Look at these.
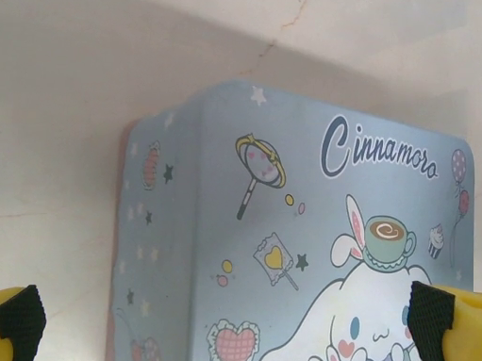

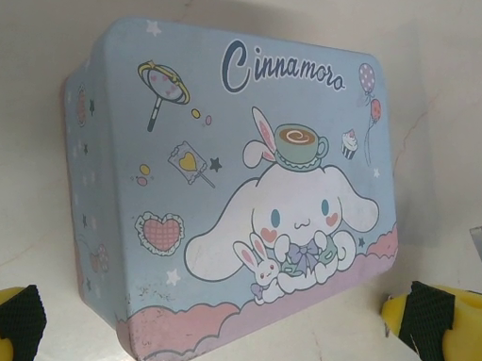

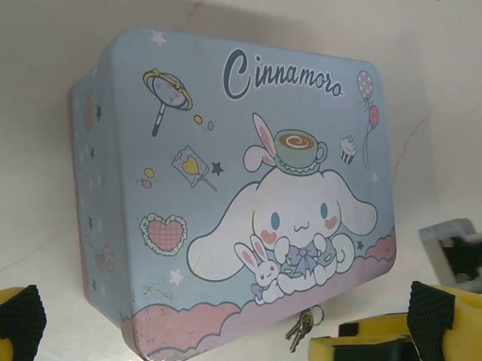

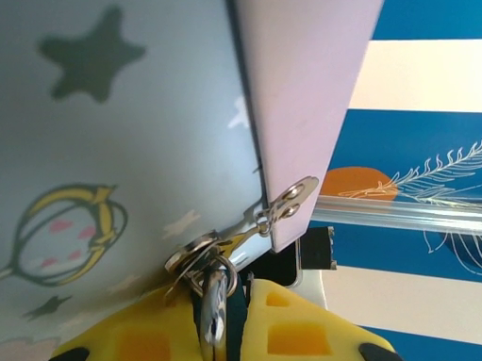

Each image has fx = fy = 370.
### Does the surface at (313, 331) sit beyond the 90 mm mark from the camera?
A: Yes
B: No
B

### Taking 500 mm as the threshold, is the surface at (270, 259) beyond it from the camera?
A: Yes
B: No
B

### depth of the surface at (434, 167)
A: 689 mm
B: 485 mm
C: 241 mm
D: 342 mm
A

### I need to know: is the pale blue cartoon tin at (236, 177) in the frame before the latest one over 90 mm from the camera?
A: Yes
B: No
A

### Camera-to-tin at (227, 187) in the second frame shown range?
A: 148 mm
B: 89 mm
A

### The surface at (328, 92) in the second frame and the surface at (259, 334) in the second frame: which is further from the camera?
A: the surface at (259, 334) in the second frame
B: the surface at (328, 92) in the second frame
A

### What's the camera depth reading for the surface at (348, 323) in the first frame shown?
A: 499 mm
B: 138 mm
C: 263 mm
B

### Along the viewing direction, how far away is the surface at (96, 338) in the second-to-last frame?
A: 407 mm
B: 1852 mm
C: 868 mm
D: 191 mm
D

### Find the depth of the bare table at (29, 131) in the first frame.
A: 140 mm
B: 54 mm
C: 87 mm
A

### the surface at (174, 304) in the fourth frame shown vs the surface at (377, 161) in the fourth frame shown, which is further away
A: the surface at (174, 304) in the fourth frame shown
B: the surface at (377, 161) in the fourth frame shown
B

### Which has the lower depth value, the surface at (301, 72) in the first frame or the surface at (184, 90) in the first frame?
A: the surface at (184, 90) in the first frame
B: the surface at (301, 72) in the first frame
A

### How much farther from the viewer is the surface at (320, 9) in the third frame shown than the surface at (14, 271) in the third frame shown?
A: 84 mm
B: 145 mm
B

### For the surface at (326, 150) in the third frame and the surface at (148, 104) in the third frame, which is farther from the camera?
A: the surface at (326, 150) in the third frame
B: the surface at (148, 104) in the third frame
A

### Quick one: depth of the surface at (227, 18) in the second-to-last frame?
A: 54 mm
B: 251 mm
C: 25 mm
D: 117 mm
B

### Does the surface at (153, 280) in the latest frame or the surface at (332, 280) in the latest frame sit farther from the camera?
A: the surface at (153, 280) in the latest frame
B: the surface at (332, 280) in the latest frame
B

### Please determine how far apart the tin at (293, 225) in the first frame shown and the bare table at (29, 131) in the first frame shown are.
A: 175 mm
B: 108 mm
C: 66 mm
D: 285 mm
B

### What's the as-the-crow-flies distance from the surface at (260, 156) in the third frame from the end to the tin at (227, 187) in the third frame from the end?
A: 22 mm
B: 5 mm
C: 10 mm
A

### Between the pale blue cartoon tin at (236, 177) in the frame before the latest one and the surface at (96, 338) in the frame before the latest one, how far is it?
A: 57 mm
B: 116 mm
B

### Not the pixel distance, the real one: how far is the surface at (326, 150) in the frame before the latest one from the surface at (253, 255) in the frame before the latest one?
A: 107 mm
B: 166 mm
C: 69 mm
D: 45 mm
C

